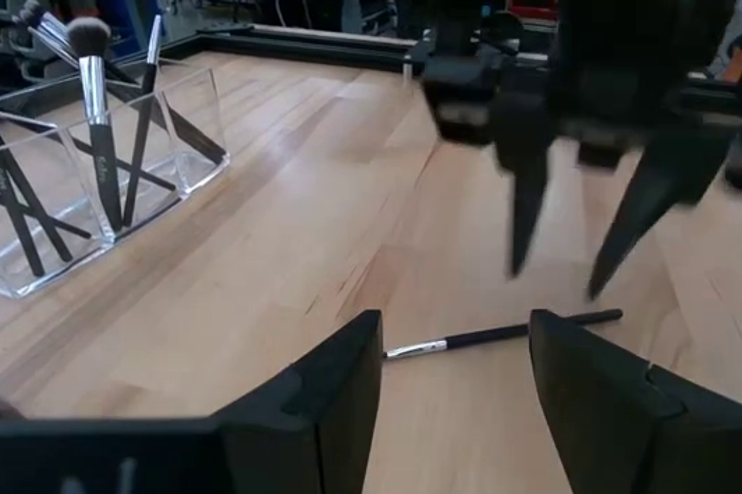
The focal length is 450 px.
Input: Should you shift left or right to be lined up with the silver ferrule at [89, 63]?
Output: left
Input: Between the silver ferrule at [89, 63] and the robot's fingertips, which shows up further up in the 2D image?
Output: the silver ferrule at [89, 63]
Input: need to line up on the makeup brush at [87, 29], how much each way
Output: 22.3 centimetres to the left / 9.3 centimetres up
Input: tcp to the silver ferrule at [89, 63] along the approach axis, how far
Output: 21.3 centimetres
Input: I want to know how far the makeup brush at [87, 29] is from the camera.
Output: 28.7 centimetres
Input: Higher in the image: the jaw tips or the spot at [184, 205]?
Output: the spot at [184, 205]
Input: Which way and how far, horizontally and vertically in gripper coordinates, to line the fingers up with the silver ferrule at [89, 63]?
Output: 22.1 centimetres to the left / 7.3 centimetres up
